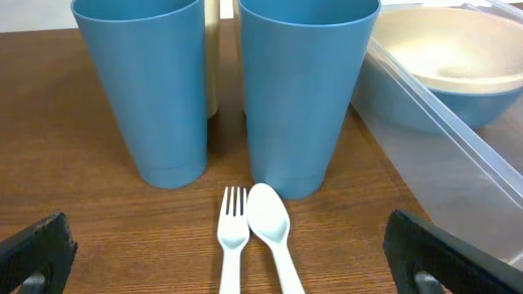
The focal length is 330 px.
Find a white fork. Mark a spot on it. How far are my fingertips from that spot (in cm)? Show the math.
Where the fingertips would meet: pixel (229, 229), depth ≈ 9.5 cm
White fork: pixel (232, 222), depth ≈ 26.7 cm
Ahead = object depth - fingertip depth = 26.7 - 9.5 = 17.2 cm
Right of the fingertips ≈ 0.1 cm
Down from the fingertips ≈ 5.5 cm
Total distance = sqrt(ahead^2 + right^2 + down^2) = sqrt(17.2^2 + 0.1^2 + 5.5^2) = 18.1 cm
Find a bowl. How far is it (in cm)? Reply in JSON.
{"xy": [469, 51], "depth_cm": 38.5}
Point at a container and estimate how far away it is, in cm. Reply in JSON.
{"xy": [476, 172], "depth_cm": 20.6}
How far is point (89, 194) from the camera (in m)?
0.301
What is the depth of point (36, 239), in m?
0.078
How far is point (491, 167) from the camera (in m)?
0.191
